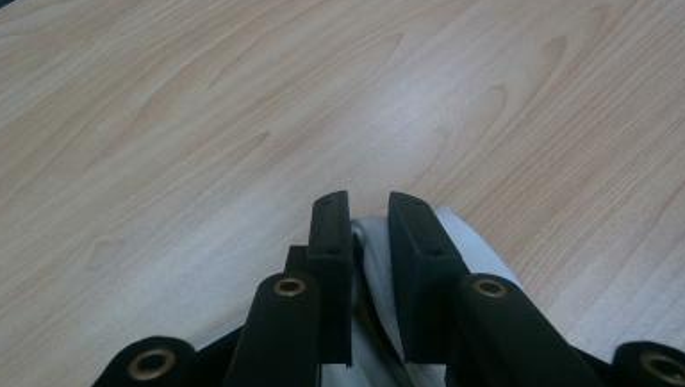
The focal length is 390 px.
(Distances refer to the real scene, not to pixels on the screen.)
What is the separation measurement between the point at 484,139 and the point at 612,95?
0.246 feet

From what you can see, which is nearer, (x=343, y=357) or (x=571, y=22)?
(x=343, y=357)

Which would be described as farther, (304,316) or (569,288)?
(569,288)

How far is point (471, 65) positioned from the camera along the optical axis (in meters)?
0.219

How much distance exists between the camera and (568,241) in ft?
0.604

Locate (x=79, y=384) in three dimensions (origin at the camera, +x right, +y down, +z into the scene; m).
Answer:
(-0.118, 0.086, 0.168)

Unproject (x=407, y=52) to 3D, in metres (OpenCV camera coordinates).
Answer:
(0.037, -0.081, 0.223)

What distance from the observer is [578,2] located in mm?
231

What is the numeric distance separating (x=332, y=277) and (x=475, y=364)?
0.099 ft

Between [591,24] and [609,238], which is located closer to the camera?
[609,238]

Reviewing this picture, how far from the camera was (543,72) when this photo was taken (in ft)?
0.708

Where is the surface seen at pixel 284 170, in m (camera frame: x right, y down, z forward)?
(-0.030, -0.012, 0.200)

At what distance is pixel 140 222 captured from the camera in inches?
7.60

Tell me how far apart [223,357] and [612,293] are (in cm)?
18.1

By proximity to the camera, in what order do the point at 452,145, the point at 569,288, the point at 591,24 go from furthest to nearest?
the point at 591,24, the point at 452,145, the point at 569,288

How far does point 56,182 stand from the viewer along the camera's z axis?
20.2cm

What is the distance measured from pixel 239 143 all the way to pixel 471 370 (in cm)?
17.1

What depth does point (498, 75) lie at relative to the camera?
216 millimetres

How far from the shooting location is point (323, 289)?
0.258 feet

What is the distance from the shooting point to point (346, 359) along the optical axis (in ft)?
0.264

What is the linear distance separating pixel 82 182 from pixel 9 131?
61 mm

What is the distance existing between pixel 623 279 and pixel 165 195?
0.223 meters

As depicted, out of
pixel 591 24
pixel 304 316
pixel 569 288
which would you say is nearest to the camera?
pixel 304 316
